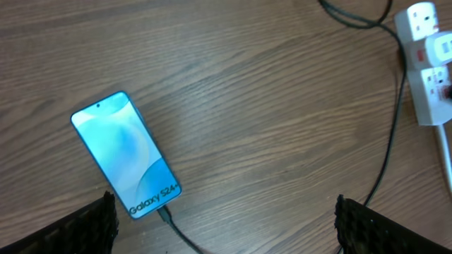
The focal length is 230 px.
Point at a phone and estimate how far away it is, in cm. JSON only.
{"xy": [109, 124], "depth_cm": 28.8}
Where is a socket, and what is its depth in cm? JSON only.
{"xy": [417, 20], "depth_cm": 37.2}
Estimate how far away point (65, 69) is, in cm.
28.3
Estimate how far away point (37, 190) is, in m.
0.281
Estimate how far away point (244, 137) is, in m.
0.339
